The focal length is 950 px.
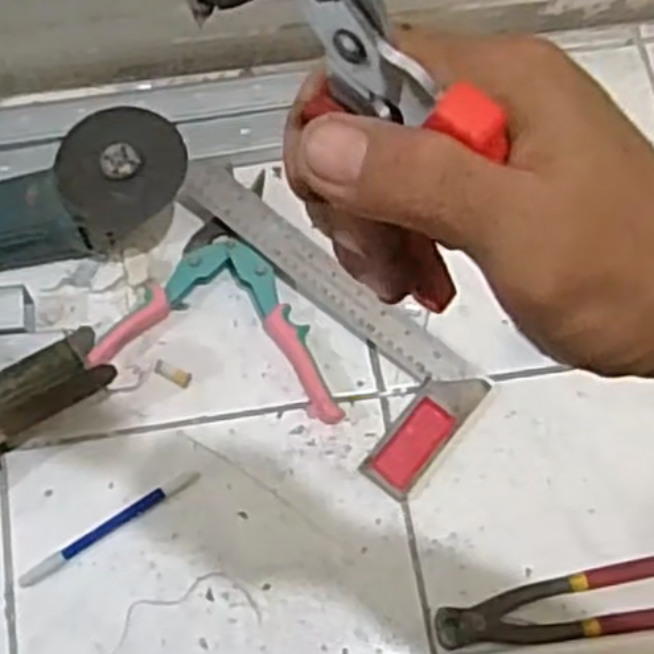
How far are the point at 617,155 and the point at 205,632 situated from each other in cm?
54.8

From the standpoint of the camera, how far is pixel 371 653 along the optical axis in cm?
68.0

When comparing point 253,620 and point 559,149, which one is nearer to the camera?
point 559,149

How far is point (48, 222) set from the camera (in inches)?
29.31

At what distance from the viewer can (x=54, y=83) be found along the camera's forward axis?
0.84 meters

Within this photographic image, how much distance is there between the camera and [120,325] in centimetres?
76.3

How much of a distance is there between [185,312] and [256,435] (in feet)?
0.39

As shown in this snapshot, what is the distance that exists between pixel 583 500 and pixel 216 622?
0.29 m

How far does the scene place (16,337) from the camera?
2.392 feet

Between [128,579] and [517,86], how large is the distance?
1.825 feet

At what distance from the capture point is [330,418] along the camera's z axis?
0.74m

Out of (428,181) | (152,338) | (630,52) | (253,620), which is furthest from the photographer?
(630,52)

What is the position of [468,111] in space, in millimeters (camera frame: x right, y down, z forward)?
(32, -49, 222)

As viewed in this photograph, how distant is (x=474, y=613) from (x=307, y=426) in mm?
190

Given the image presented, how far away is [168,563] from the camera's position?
700 millimetres

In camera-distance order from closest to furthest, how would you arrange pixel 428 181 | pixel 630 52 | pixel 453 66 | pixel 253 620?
pixel 428 181
pixel 453 66
pixel 253 620
pixel 630 52

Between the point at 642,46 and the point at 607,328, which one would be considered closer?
the point at 607,328

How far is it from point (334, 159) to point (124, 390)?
55.6 cm

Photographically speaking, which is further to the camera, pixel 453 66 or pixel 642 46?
pixel 642 46

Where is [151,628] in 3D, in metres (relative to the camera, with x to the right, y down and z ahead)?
(-0.129, 0.222, 0.681)

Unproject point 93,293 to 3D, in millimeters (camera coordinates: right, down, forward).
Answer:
(-194, -27, 777)

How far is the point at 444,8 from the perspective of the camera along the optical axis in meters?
0.84

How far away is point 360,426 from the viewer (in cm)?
74.8
